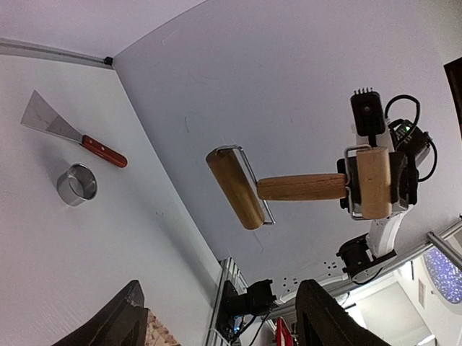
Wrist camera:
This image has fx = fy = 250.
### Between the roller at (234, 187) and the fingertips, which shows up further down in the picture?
The fingertips

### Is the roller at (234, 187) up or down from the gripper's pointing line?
Down

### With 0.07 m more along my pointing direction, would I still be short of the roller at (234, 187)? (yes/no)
Yes

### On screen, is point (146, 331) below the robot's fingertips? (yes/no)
Yes

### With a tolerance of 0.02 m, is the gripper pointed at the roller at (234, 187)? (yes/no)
No

